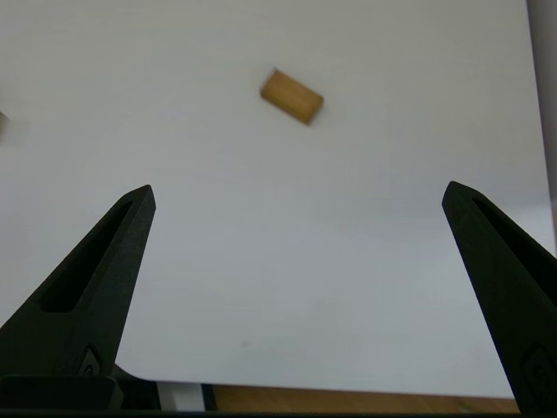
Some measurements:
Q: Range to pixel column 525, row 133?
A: Roughly 42.4 centimetres.
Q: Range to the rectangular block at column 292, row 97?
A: Roughly 39.1 centimetres.
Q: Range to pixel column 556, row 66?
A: Roughly 41.0 centimetres.
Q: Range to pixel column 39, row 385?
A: Roughly 5.9 centimetres.
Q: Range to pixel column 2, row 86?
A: Roughly 38.4 centimetres.
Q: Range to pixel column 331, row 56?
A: Roughly 42.8 centimetres.
